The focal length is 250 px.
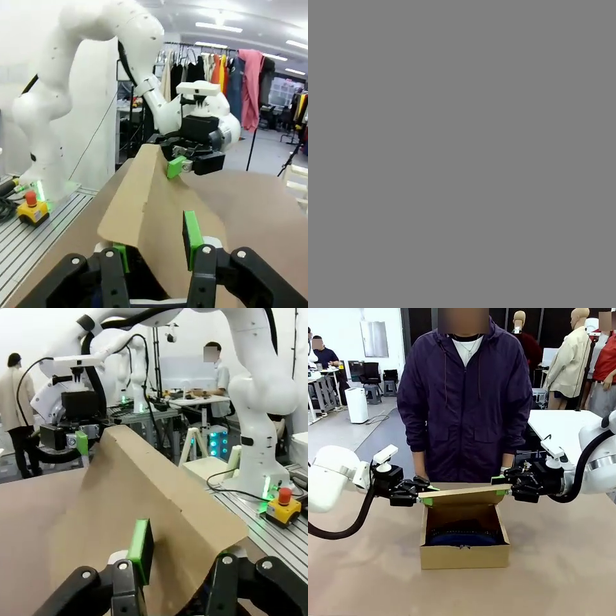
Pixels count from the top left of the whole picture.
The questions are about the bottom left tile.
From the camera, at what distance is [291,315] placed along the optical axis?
217.5cm

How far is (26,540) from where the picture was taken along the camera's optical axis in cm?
45.7

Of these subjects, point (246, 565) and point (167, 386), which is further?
point (167, 386)

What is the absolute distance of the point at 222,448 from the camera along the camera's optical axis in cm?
282.0

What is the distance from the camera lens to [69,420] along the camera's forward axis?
0.367 metres

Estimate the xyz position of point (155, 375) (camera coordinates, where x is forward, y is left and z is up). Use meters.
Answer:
(2.711, -0.001, 0.973)

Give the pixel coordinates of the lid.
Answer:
[141, 500]

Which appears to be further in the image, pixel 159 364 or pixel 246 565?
pixel 159 364

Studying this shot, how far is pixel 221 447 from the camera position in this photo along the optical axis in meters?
2.816

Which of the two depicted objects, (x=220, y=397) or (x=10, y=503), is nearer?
(x=10, y=503)

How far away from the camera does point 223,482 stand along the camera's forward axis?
886 millimetres

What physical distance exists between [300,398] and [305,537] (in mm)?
2379

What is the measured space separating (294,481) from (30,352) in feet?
12.290

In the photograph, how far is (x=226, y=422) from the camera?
120.82 inches

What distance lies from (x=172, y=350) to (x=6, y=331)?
2.557 metres

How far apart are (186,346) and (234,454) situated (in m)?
2.983

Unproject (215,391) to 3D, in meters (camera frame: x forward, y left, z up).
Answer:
(2.315, -0.591, 0.688)

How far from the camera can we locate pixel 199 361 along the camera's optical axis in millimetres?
2224
